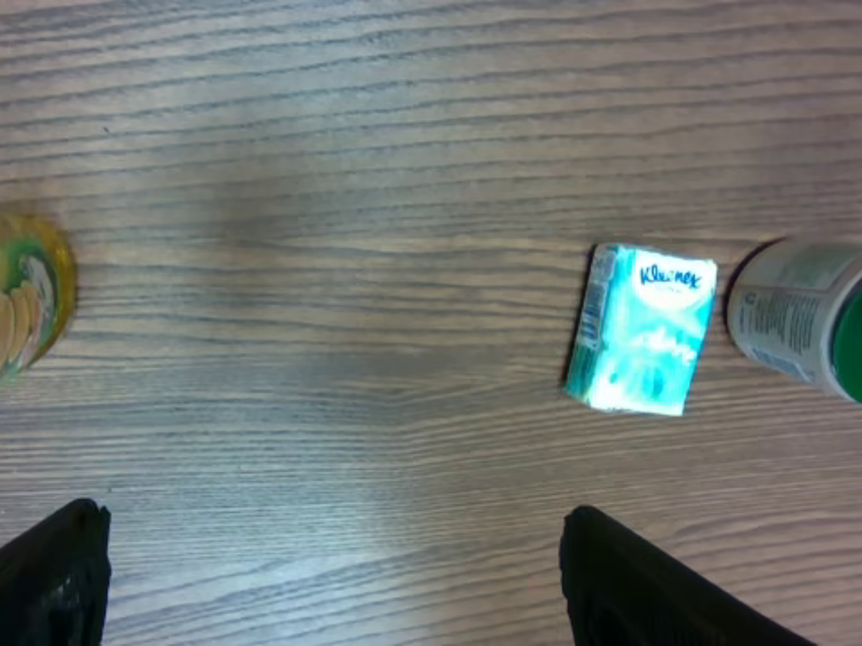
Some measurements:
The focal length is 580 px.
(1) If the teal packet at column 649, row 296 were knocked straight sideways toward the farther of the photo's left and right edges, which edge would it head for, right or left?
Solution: left
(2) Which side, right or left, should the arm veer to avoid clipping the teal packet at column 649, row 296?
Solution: left
